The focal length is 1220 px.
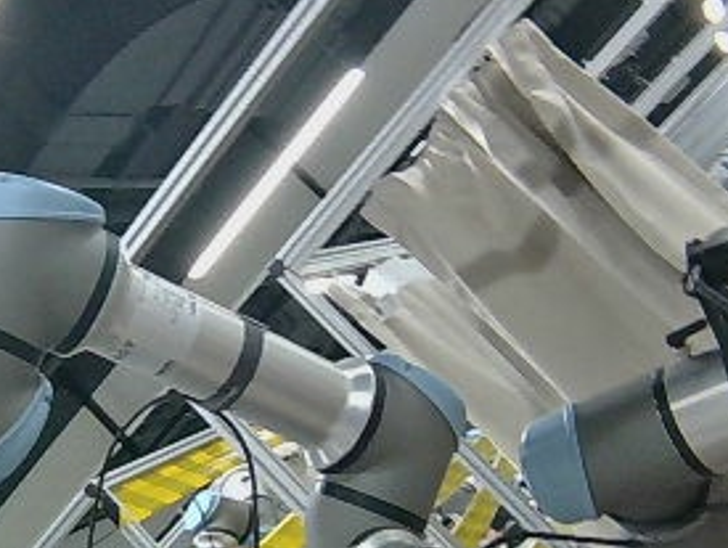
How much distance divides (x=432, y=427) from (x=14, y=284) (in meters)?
0.411

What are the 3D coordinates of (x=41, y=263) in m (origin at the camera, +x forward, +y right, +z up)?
(0.951, -0.254, 0.010)

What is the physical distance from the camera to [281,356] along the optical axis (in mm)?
1088

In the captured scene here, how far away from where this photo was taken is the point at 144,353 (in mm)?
1025

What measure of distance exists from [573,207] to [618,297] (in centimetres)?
17.9

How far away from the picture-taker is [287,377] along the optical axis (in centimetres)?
108.1

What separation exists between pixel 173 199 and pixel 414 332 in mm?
950

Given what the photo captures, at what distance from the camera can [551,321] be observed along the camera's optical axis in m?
2.179

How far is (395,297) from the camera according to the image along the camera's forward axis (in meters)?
2.589

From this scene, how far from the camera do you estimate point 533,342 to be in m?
2.183

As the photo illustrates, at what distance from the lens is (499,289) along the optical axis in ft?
7.199

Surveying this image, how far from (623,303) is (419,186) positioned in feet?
1.322

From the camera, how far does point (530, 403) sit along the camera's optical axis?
2.552 metres

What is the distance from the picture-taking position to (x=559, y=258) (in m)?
2.174

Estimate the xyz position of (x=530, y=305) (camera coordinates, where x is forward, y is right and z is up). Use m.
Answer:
(2.185, 0.286, -0.057)

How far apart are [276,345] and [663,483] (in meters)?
0.412

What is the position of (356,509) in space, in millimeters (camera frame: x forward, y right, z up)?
(1089, -6, -210)

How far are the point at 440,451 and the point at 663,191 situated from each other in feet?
3.282
